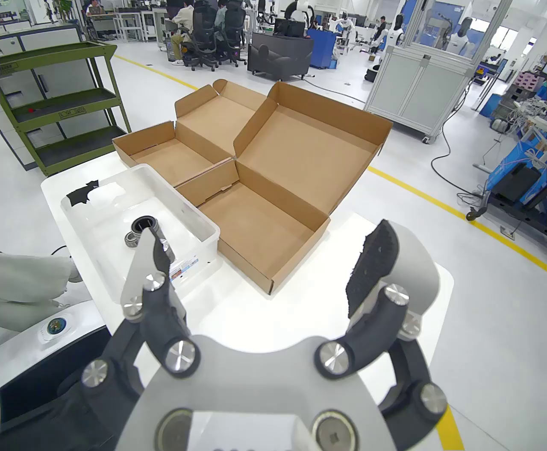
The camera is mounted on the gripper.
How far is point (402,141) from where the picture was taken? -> It's about 237.8 cm away.
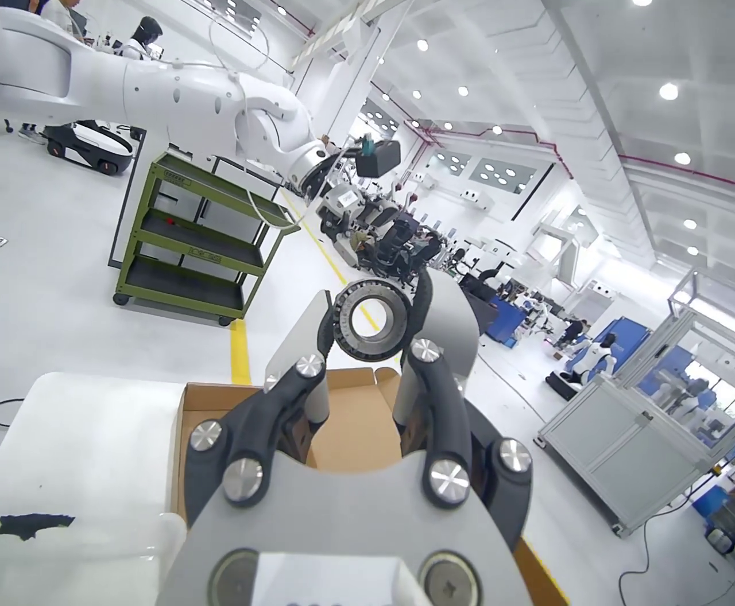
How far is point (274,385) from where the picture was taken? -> It's about 8.2 cm away.
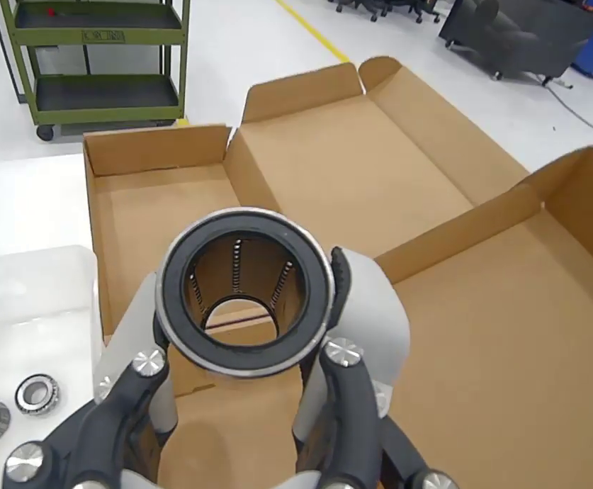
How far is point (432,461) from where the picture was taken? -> It's about 24.9 cm away.
